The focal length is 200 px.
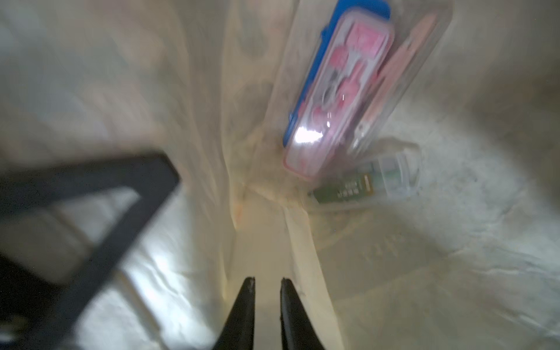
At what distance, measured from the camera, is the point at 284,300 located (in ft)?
0.256

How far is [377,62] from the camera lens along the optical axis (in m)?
0.162

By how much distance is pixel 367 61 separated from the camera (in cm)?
16.3

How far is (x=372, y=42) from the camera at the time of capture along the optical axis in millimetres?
157

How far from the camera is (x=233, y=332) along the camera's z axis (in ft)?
0.203

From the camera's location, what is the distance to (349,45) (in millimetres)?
161
